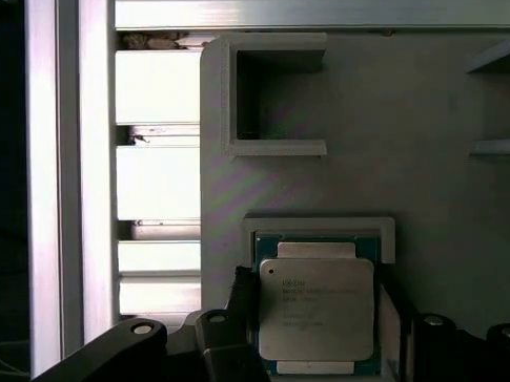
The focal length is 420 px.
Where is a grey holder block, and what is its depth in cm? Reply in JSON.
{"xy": [251, 59], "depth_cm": 14.1}
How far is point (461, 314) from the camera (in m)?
0.168
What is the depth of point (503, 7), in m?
0.174
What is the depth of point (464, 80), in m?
0.168
